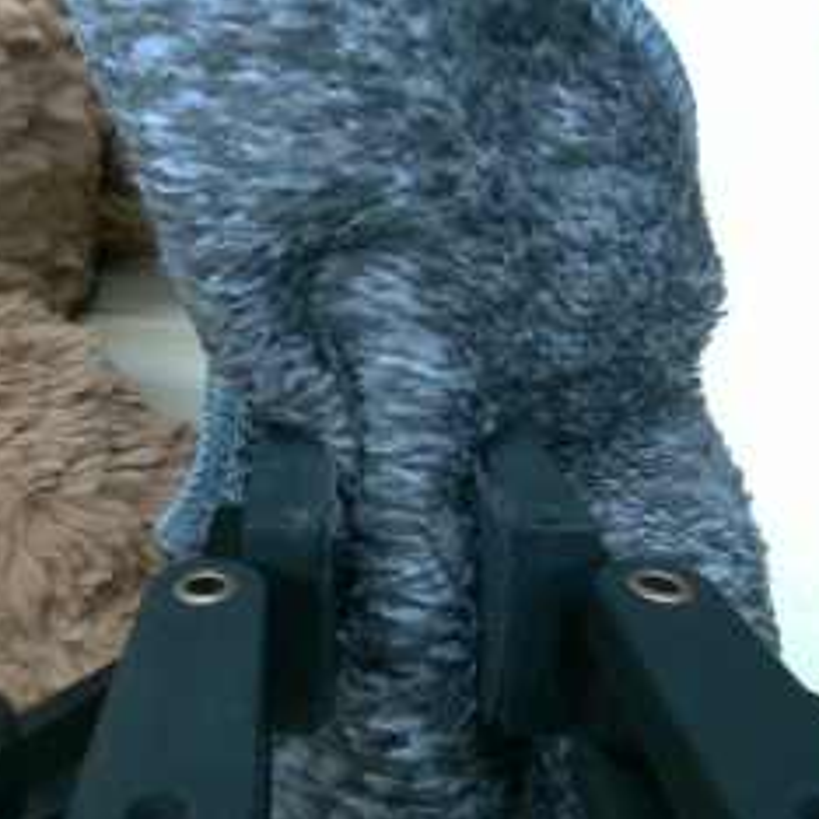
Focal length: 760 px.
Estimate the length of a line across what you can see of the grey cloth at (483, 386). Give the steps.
Actual size ≈ 6.4 cm
Edges: (206, 434), (696, 350)
Size in pixels = √((696 − 206)² + (434 − 350)²) = 497 px
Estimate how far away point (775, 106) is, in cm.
22.6
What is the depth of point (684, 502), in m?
0.10
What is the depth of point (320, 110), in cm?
7.7
